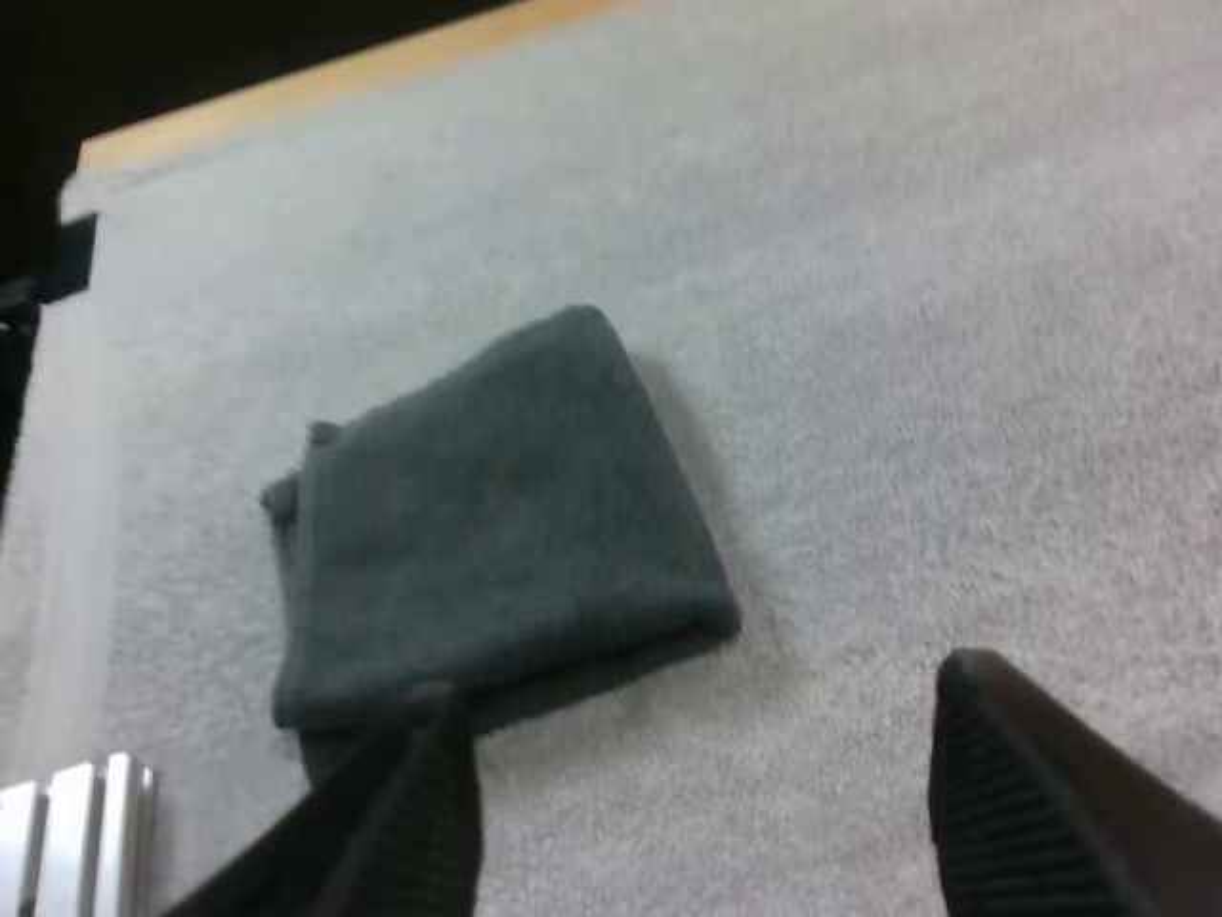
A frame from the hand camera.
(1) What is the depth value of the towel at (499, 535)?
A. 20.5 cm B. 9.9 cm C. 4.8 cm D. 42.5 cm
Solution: D
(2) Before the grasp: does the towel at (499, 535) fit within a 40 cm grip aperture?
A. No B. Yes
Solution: B
